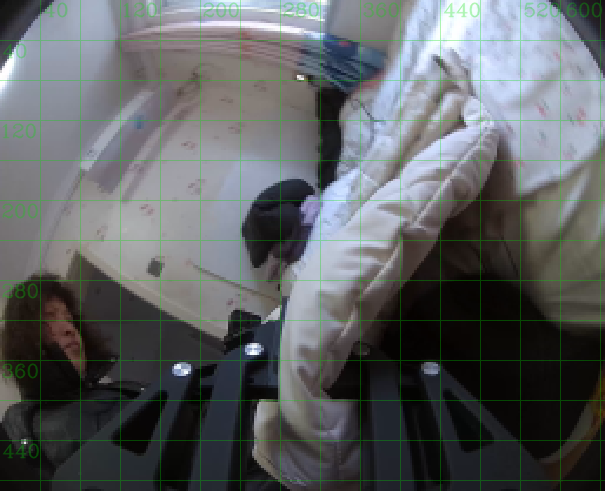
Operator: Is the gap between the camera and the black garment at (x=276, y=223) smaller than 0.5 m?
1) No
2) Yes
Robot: 1)
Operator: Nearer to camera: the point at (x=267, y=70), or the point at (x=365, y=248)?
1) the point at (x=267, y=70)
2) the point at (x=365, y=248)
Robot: 2)
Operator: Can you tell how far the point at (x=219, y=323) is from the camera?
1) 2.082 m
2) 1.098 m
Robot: 2)
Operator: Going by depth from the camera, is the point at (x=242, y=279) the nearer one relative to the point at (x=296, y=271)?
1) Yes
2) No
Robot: 2)
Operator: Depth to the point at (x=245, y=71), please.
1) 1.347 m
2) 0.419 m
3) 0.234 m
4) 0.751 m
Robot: 1)
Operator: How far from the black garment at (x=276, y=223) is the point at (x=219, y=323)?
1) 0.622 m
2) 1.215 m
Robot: 1)
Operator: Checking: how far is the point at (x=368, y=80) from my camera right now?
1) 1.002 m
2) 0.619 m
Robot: 1)
